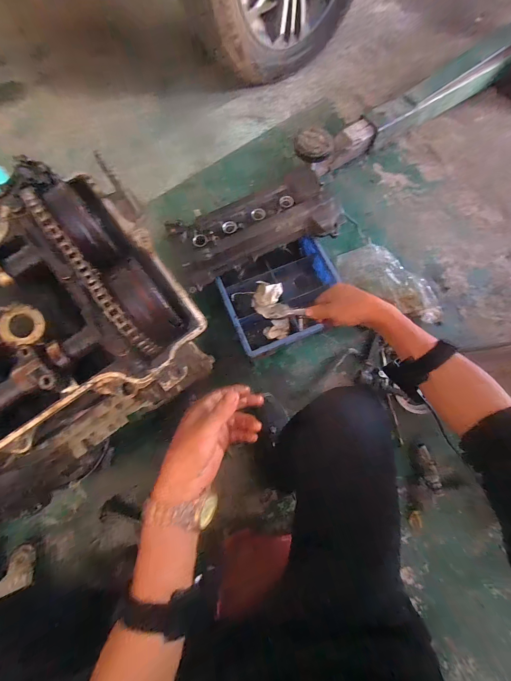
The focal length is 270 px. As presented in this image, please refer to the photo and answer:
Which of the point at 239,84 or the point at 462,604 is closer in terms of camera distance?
the point at 462,604

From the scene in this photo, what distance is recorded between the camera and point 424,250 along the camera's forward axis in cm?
85.7

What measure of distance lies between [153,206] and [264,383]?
68.5 cm

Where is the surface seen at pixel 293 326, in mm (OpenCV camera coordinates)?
(109, -41, 769)

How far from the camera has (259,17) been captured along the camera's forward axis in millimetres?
866

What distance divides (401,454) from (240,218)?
75.3 centimetres

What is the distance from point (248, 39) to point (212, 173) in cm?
45.0

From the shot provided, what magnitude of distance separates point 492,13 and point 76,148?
1.780m

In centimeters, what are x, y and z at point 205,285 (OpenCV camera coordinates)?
(-13.5, -15.0, 72.9)

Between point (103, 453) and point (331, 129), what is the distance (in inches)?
48.77

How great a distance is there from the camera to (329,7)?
2.908 ft

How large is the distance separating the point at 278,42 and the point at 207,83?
281mm

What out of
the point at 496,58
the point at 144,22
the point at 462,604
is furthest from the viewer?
the point at 144,22

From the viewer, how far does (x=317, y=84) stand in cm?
101.9

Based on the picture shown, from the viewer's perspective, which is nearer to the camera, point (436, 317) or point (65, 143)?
point (436, 317)

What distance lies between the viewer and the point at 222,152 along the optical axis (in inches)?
38.27

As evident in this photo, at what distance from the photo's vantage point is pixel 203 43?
93.8 centimetres

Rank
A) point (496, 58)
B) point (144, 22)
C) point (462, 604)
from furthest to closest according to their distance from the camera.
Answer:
point (144, 22), point (496, 58), point (462, 604)

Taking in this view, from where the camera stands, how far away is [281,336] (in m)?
0.770

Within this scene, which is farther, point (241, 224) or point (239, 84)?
point (239, 84)

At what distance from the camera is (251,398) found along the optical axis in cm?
36.8

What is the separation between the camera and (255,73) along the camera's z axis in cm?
97.5

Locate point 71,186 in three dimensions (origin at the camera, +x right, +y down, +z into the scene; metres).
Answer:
(-0.182, -0.152, 0.266)
